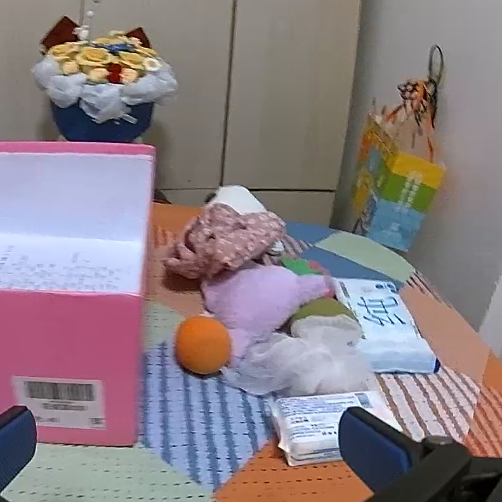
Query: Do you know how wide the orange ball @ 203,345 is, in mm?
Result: 39 millimeters
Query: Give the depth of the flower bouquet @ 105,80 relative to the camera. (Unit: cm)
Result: 74.5 centimeters
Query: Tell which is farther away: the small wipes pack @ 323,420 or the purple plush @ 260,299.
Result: the purple plush
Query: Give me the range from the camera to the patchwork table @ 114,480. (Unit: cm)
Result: 25.2 centimeters
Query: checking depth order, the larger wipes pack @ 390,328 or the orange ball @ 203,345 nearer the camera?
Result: the orange ball
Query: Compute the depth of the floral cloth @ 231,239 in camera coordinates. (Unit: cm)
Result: 38.9 centimeters
